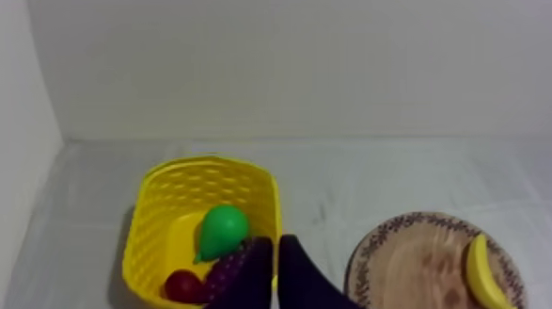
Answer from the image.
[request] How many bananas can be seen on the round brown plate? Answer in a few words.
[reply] One banana
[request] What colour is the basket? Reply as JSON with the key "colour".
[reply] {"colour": "yellow"}
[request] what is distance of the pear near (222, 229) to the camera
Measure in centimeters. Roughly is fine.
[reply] 50
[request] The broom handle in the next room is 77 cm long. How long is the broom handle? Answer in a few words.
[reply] 77 cm
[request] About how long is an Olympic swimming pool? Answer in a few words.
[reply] 50 metres
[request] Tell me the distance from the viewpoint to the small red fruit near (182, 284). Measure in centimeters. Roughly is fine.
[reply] 42
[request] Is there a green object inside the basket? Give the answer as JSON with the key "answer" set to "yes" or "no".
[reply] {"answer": "yes"}
